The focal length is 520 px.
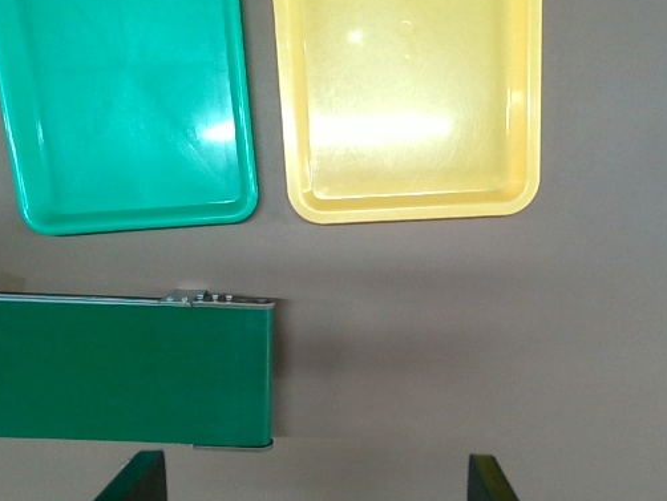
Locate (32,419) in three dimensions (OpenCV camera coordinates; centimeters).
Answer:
(-31.3, 17.6, 53.4)

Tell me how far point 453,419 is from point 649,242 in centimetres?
30.1

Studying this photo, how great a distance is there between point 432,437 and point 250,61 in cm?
47.1

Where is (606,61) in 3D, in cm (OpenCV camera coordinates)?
(29.0, -20.0, 54.2)

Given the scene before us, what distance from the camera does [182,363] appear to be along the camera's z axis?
1.729 feet

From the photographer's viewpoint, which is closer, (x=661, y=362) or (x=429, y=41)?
(x=429, y=41)

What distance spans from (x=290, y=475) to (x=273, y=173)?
0.358 m

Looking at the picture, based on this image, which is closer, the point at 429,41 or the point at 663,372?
the point at 429,41

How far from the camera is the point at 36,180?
1.853ft

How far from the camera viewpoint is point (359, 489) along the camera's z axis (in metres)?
0.611

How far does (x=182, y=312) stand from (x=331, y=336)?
0.168 meters

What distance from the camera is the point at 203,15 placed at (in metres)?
0.548

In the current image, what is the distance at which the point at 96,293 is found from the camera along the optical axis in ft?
1.934

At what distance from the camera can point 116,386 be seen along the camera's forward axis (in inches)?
20.86

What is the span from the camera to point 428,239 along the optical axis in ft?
1.872

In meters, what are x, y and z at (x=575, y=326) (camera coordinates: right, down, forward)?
(0.281, 0.088, 0.578)

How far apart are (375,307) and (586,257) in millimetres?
246

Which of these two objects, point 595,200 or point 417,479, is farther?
point 417,479

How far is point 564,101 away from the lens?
548 mm

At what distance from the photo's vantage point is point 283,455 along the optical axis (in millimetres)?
608

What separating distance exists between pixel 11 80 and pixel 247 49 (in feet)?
0.797
